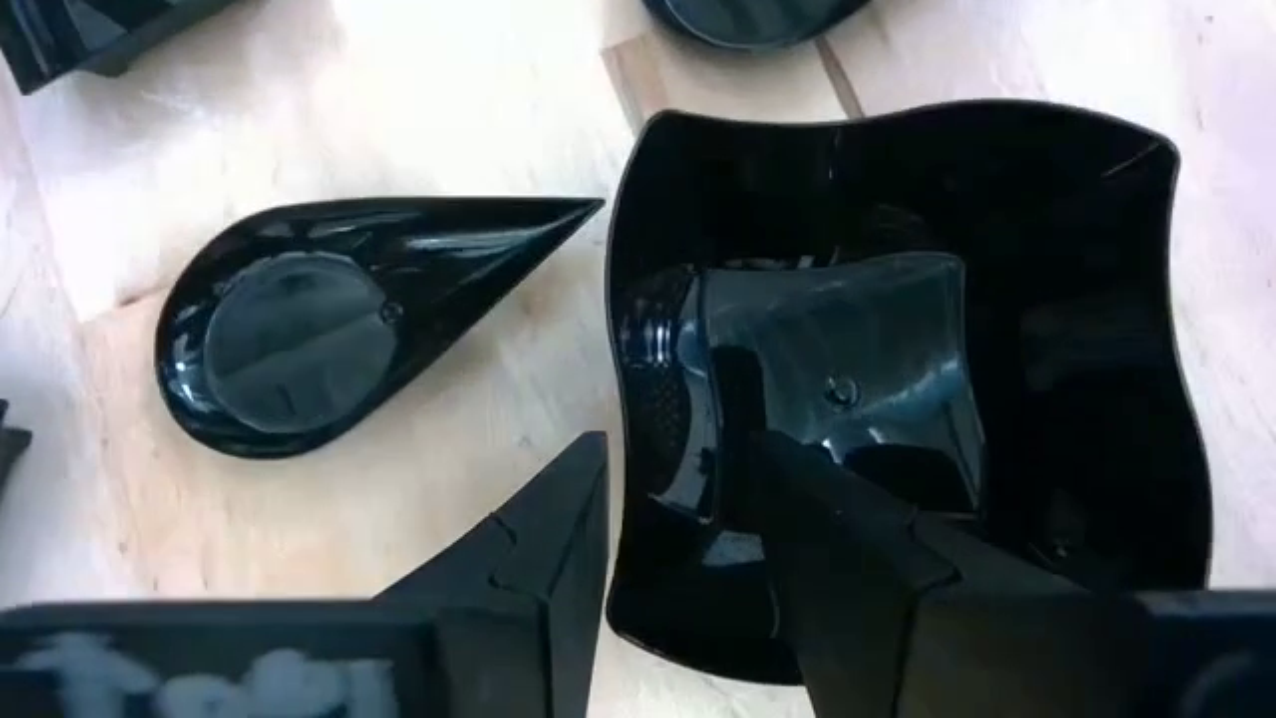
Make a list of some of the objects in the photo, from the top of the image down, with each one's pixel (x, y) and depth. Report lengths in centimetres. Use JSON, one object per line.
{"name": "black teardrop-shaped dish", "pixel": [965, 306], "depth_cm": 12.2}
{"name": "black teardrop-shaped dish", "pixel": [292, 326], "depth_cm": 13.1}

